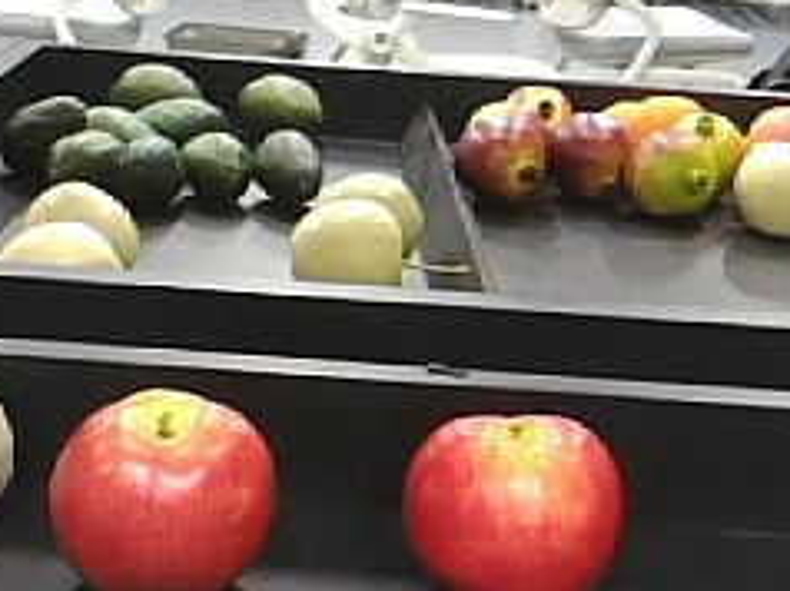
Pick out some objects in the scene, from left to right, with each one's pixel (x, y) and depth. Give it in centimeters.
1. yellow-green fruit: [78, 204]; 106.7 cm
2. yellow-green fruit: [340, 240]; 105.7 cm
3. yellow-green fruit: [390, 190]; 113.8 cm
4. dark red apple: [502, 154]; 136.5 cm
5. dark red apple: [589, 154]; 140.2 cm

